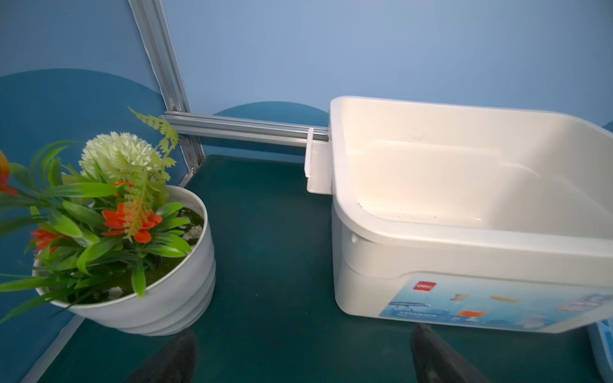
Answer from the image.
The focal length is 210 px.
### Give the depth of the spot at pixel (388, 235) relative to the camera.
12.8 centimetres

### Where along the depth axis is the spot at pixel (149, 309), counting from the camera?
16.9 centimetres

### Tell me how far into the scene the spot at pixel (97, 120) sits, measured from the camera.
31.4 centimetres

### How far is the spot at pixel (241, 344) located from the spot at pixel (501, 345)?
29.7 centimetres

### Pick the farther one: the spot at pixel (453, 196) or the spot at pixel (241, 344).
the spot at pixel (453, 196)

